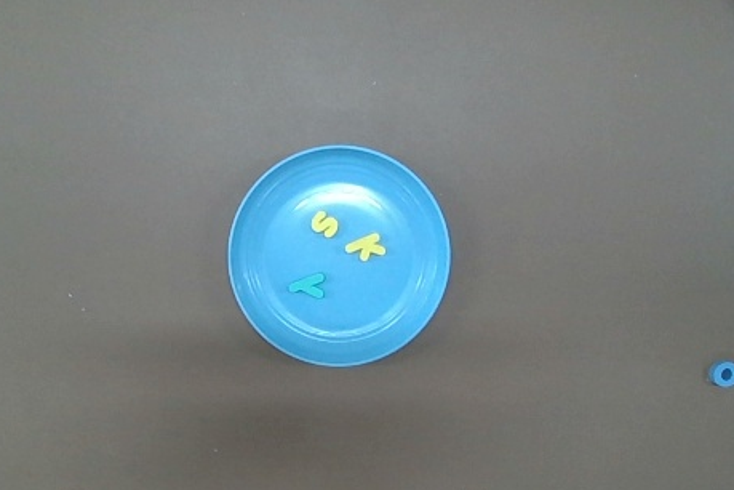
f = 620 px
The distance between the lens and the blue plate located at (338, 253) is 57 cm.
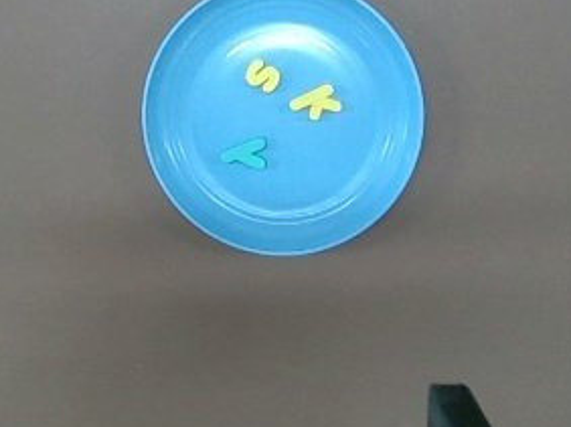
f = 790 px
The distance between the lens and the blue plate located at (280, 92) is 57 cm.
